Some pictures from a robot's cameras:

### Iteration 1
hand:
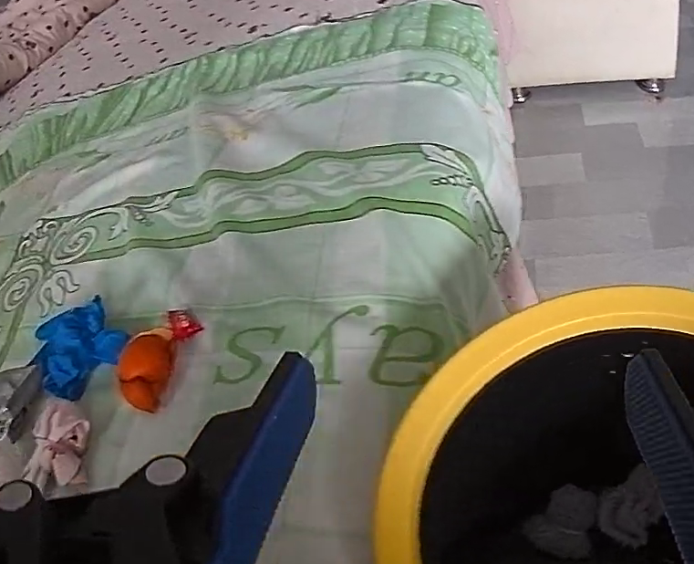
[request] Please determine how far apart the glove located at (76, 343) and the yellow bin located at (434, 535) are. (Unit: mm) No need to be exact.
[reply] 331

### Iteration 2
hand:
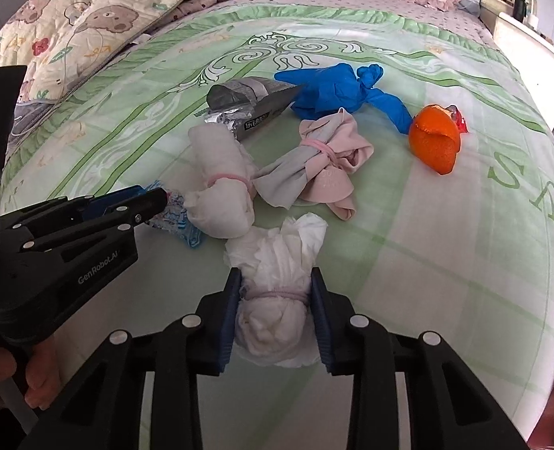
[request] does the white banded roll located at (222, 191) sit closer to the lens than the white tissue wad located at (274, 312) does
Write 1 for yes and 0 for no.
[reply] 0
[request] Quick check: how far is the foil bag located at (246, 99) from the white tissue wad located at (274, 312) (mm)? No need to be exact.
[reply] 157
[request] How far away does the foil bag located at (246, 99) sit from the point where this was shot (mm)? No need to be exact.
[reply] 176

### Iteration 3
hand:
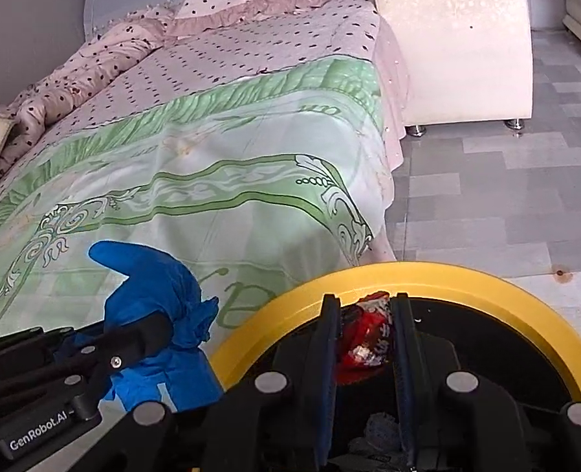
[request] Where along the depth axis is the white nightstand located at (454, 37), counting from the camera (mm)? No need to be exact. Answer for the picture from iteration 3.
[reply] 994
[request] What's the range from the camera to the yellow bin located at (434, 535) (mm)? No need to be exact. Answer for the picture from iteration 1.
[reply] 277
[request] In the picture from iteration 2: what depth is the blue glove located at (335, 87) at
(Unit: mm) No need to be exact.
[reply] 177
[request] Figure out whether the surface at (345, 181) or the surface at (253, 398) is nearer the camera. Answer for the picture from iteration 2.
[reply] surface at (253, 398)
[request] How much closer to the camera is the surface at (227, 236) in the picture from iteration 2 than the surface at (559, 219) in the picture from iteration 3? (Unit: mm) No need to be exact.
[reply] 702
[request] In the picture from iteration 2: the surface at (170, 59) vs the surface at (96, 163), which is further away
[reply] surface at (170, 59)
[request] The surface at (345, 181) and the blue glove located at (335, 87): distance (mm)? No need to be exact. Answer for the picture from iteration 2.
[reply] 92
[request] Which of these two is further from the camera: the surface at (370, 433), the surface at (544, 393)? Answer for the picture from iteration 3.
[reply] surface at (370, 433)
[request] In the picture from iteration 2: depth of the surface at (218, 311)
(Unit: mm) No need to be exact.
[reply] 87
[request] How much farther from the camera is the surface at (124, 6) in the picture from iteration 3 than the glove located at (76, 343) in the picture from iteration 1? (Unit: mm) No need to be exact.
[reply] 1574
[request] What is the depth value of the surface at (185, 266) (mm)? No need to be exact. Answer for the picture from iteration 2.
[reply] 146
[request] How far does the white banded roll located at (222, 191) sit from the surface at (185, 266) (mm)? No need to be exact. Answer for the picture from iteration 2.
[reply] 53
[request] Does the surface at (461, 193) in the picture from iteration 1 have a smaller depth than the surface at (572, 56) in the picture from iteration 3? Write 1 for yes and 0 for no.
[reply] 1
